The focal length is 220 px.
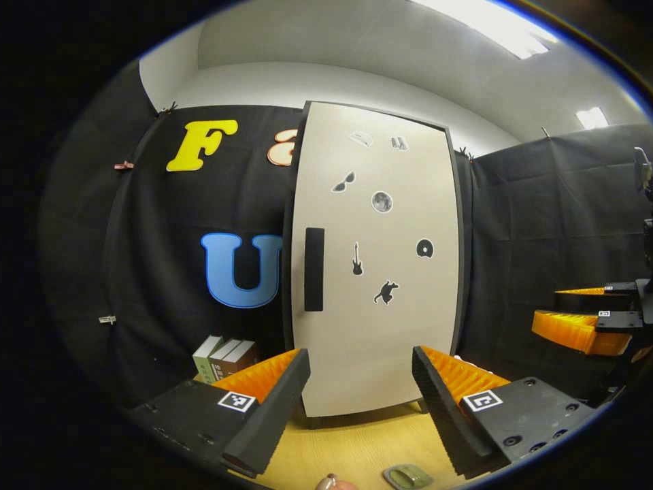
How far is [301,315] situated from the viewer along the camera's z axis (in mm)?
369

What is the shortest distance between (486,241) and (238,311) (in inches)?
49.35

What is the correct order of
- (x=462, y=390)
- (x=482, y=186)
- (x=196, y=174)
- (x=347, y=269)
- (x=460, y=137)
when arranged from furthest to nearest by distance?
(x=460, y=137) > (x=482, y=186) > (x=196, y=174) > (x=347, y=269) > (x=462, y=390)

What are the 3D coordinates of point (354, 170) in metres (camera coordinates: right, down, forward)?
(0.053, -0.170, 0.412)

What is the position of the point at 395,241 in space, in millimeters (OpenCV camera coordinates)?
(133, -7, 404)

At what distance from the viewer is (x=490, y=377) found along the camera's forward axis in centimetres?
7.1

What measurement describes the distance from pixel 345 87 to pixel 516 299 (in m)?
1.74

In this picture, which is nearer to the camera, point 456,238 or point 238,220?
point 456,238

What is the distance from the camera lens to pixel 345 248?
0.39 meters

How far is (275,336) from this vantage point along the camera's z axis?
77.0 cm

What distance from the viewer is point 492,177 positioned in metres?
0.94

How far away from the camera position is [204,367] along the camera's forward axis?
1.317 ft

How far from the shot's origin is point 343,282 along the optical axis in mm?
386

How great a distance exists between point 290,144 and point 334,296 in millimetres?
816

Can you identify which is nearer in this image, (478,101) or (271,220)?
(271,220)

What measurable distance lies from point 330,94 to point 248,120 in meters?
0.58

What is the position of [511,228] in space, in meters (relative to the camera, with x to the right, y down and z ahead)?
(0.928, -0.102, 0.805)

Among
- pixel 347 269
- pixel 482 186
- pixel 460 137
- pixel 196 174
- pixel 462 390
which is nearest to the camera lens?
pixel 462 390

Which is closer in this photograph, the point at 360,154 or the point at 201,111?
the point at 360,154

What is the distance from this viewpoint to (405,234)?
1.336 feet

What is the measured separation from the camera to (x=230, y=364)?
16.20 inches

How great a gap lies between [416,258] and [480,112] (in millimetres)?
2476

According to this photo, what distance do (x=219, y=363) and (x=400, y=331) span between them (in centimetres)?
43.3
